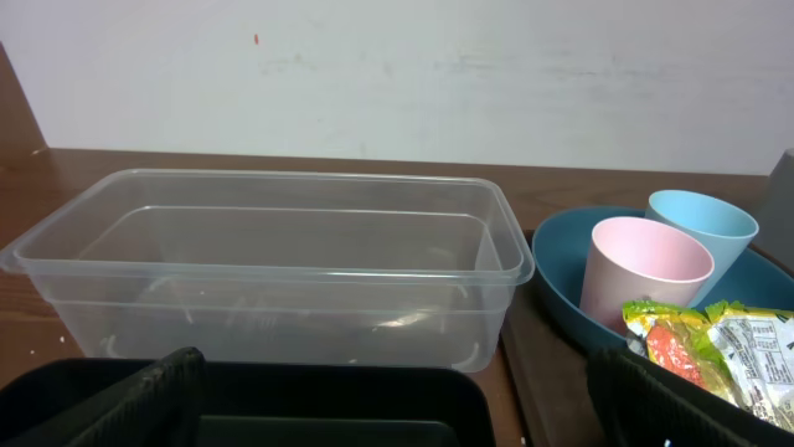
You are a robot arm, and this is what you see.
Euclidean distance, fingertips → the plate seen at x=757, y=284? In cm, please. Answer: Roughly 37.2 cm.
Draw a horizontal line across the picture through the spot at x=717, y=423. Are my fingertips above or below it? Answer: Above.
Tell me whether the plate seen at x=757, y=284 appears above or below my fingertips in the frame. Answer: Above.
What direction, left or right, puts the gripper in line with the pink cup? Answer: Right.
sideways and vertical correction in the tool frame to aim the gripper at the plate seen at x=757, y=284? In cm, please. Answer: Right: 29.2 cm; down: 11.6 cm.
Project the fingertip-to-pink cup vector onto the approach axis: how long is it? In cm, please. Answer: Roughly 18.4 cm.
